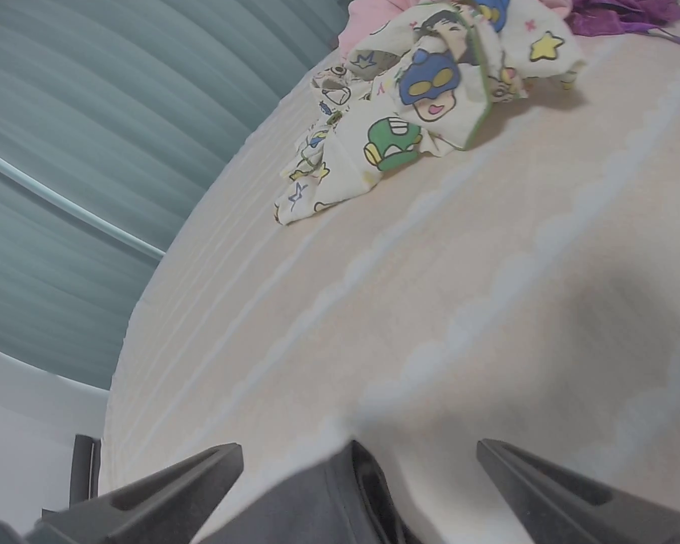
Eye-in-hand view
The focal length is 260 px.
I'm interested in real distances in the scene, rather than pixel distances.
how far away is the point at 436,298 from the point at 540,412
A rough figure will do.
3 in.

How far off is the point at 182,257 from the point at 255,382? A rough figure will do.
25 in.

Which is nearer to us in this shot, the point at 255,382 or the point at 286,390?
The point at 286,390.

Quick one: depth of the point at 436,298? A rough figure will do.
5 in.

